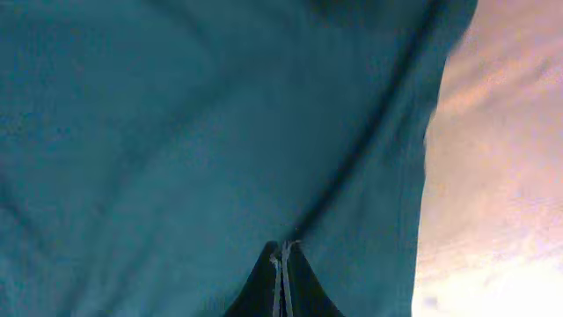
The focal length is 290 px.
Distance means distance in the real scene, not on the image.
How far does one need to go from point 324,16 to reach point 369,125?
3.42 inches

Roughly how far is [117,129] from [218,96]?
86mm

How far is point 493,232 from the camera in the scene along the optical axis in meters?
0.254

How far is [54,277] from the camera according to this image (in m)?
0.272

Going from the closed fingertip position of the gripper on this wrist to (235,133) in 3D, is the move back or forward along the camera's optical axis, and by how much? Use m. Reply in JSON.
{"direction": "forward", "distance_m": 0.131}

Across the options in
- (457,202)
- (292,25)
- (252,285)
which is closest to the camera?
(252,285)

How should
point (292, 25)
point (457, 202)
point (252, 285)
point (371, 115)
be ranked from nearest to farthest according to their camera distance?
point (252, 285) < point (292, 25) < point (371, 115) < point (457, 202)

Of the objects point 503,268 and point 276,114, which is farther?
point 503,268

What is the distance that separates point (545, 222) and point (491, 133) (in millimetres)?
105

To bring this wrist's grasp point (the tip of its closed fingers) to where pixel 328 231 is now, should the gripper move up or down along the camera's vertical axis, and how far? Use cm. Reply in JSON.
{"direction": "down", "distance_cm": 3.1}

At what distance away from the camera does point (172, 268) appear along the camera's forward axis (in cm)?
26.8

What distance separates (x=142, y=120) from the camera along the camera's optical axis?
0.730 ft

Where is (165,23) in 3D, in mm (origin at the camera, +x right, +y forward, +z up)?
(-80, 199, 94)

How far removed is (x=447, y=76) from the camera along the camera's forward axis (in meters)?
0.209

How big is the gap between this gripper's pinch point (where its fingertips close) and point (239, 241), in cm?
17.2

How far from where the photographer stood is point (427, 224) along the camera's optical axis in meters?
0.251

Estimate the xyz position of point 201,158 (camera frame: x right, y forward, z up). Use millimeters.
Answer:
(-63, 232, -1)

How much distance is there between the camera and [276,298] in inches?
2.70

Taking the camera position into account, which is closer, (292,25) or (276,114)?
(292,25)

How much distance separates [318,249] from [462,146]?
149 mm

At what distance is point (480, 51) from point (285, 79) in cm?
14.2

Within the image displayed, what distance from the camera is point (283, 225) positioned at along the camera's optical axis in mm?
253

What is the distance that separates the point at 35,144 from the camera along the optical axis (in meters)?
0.230

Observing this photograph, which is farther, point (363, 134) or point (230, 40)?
point (363, 134)

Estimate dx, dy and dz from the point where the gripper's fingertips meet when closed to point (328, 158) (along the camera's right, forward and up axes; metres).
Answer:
(0.040, 0.137, 0.034)

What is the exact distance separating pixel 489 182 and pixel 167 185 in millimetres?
271

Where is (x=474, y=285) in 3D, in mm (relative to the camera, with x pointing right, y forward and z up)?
(190, 274, -124)
